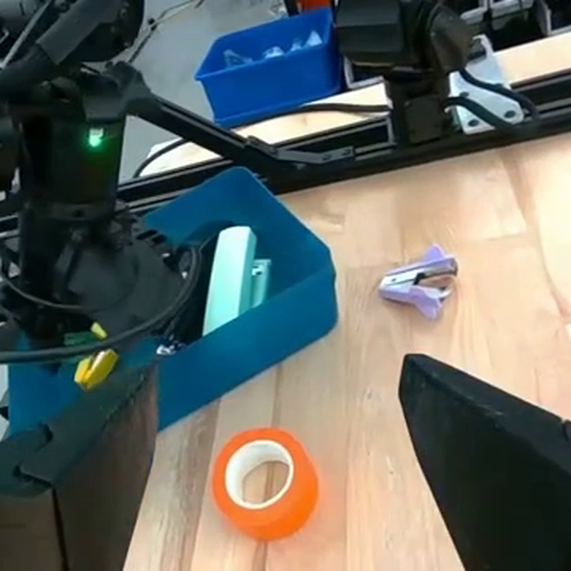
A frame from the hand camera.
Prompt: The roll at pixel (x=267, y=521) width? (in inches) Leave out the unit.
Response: 2.6

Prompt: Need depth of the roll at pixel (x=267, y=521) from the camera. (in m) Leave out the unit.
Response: 0.288

